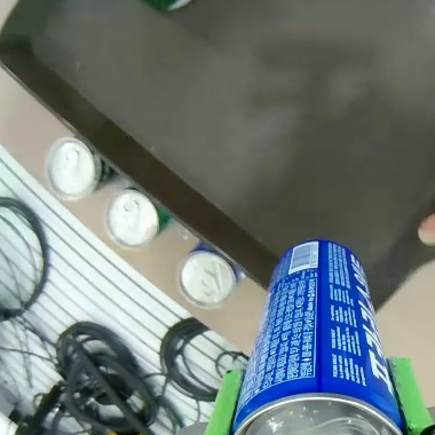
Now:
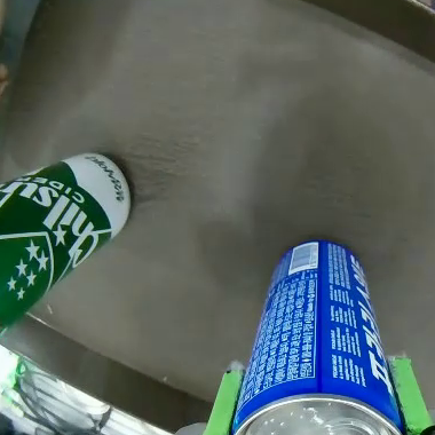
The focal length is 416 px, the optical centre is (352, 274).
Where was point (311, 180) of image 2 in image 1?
[349, 20]
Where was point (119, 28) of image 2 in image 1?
out of view
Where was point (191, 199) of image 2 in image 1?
[258, 8]
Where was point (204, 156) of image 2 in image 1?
out of view
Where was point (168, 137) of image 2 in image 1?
out of view
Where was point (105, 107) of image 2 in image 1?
out of view
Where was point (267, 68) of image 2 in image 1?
out of view
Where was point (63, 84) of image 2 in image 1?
out of view
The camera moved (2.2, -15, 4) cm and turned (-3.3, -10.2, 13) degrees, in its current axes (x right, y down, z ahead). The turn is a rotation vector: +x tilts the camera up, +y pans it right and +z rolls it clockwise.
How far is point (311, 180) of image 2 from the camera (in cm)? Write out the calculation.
In image 1: (349, 20)
Lens distortion: too large to triangulate
Estimated depth ≈ 21.2 cm
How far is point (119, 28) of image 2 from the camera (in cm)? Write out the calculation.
In image 1: out of view, so can't triangulate
Estimated depth ≈ 16.8 cm
